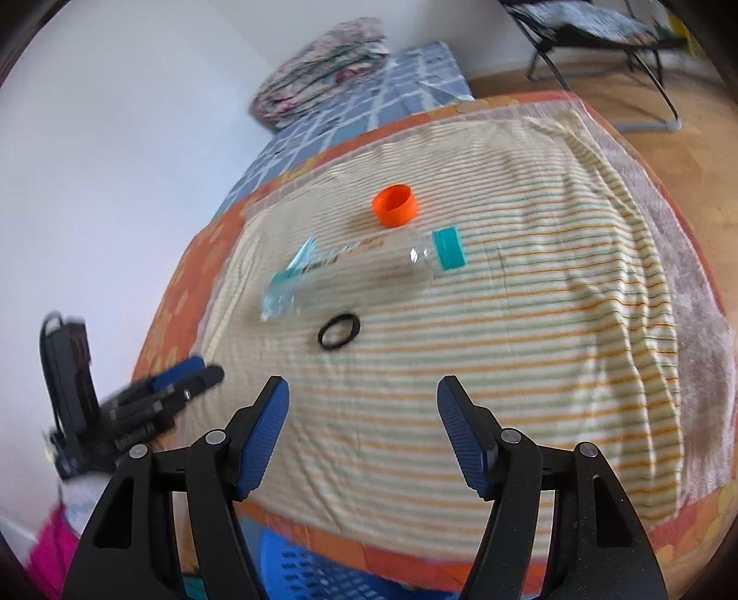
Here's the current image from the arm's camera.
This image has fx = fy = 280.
> Let's figure out how wide the orange cap is. (Unit: centimeters) Reply in plain English.
I'd estimate 4.6 cm.
> Along the viewing direction, how far away is the orange cap, in centimeters? Reply in plain English.
Looks like 29.0 cm.
